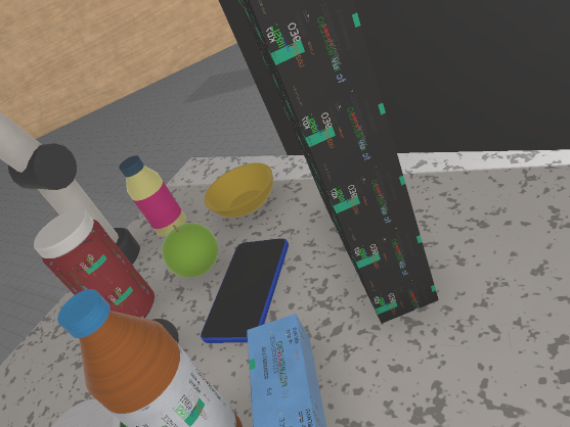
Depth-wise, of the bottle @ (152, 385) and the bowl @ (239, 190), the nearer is the bottle.
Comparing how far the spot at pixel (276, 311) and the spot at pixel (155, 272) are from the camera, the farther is the spot at pixel (155, 272).
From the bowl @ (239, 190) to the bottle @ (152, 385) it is four hundred six millimetres.
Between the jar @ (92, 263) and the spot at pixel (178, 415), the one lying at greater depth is the jar @ (92, 263).
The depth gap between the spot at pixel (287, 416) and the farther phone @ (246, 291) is one hundred sixty-eight millimetres.
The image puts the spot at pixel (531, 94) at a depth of seven hundred seventy millimetres.
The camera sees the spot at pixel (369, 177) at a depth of three hundred sixty millimetres.
